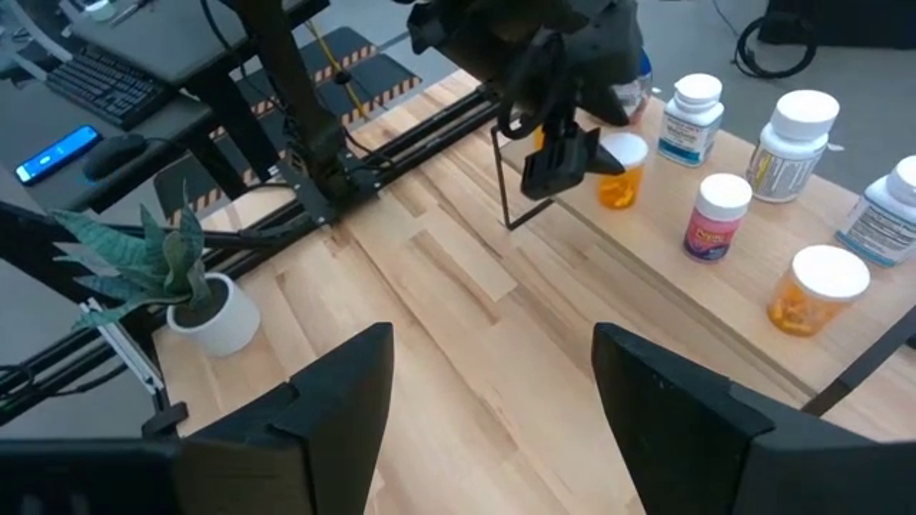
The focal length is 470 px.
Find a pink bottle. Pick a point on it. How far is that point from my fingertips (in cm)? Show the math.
Where the fingertips would meet: at (498, 339), depth: about 10.9 cm
Pink bottle: at (723, 198), depth: about 36.9 cm
Ahead = object depth - fingertip depth = 36.9 - 10.9 = 26.0 cm
Right of the fingertips: about 20.6 cm
Down from the fingertips: about -6.8 cm
Straight-line distance = sqrt(ahead^2 + right^2 + down^2) = sqrt(26.0^2 + 20.6^2 + (-6.8)^2) = 33.9 cm
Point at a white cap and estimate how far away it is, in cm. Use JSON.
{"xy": [832, 272], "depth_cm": 32.6}
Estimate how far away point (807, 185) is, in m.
0.450
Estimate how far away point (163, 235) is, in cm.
53.9
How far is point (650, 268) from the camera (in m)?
0.436
